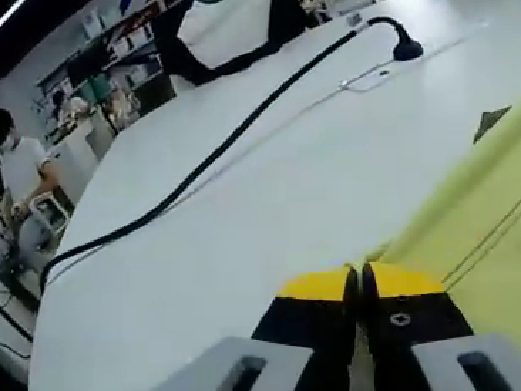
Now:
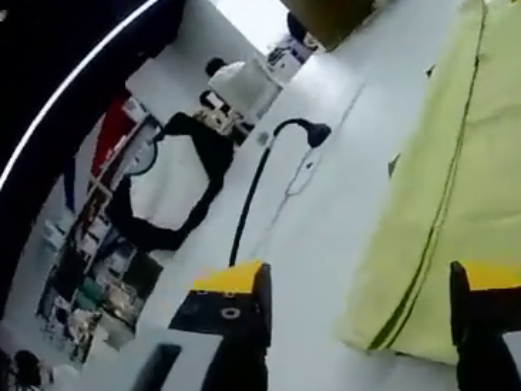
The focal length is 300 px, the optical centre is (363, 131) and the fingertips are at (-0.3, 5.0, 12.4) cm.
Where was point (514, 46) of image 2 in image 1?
out of view
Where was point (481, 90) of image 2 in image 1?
out of view
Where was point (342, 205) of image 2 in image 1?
[405, 128]
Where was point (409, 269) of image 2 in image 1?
[473, 238]
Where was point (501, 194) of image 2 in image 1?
out of view
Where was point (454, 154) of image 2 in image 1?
out of view
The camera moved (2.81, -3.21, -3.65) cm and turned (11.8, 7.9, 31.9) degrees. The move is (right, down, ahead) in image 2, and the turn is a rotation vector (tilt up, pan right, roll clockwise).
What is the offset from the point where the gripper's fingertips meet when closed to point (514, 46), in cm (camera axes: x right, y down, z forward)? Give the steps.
In image 1: out of view, so can't triangulate
Depth by eye ~ 22.7 cm
Right of the camera ~ 13.1 cm
Down from the camera ~ -7.4 cm
From the fingertips = (right, down, depth) - fingertips = (13.1, -7.4, 22.7) - (-0.3, 5.0, 12.4) = (13.4, -12.4, 10.3) cm
If I closed now, would that point be between the fingertips? no
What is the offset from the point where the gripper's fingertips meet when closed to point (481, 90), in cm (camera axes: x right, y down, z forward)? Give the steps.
In image 1: out of view, so can't triangulate
Depth by eye ~ 22.1 cm
Right of the camera ~ 9.3 cm
Down from the camera ~ -3.3 cm
From the fingertips = (right, down, depth) - fingertips = (9.3, -3.3, 22.1) - (-0.3, 5.0, 12.4) = (9.6, -8.3, 9.7) cm
If I closed now, would that point be between the fingertips? no
